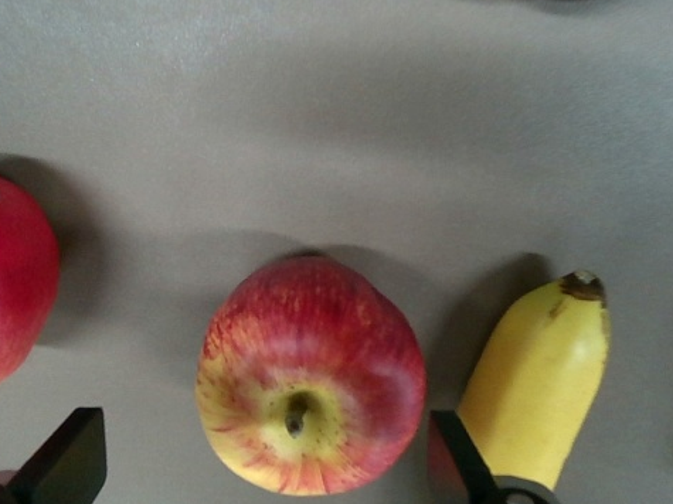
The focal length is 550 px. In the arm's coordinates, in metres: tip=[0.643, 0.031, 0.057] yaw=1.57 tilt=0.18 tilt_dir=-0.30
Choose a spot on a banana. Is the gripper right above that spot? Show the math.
Banana: pixel (539, 375)
Where the gripper would land: (266, 440)
Gap right in the image ≈ 0.090 m
Gap up in the image ≈ 0.007 m
Image right, in the arm's axes = (cos(yaw), sin(yaw)) = (cos(1.57), sin(1.57)) = (0.001, 1.000)
Image up, in the arm's axes = (-sin(yaw), cos(yaw)) = (-1.000, 0.001)
Move = gap right × image right + gap up × image up = 0.090 × (0.001, 1.000) + 0.007 × (-1.000, 0.001) = (-0.007, 0.090) m
Goal = tip + move = (0.643, 0.031) + (-0.007, 0.090) = (0.636, 0.121) m
Distance to move = √((-0.007)² + 0.090²) = 0.090 m
Lined up (within 0.02 m)? 0.090 ≥ 0.02, so no
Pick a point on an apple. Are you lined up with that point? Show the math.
Apple: pixel (310, 375)
Where the gripper would land: (266, 440)
Gap right in the image ≈ 0.014 m
Gap up in the image ≈ 0.023 m
Image right, in the arm's axes = (cos(yaw), sin(yaw)) = (cos(1.57), sin(1.57)) = (0.001, 1.000)
Image up, in the arm's axes = (-sin(yaw), cos(yaw)) = (-1.000, 0.001)
Move = gap right × image right + gap up × image up = 0.014 × (0.001, 1.000) + 0.023 × (-1.000, 0.001) = (-0.023, 0.014) m
Goal = tip + move = (0.643, 0.031) + (-0.023, 0.014) = (0.620, 0.045) m
Distance to move = √((-0.023)² + 0.014²) = 0.027 m
Lined up (within 0.02 m)? 0.027 ≥ 0.02, so no
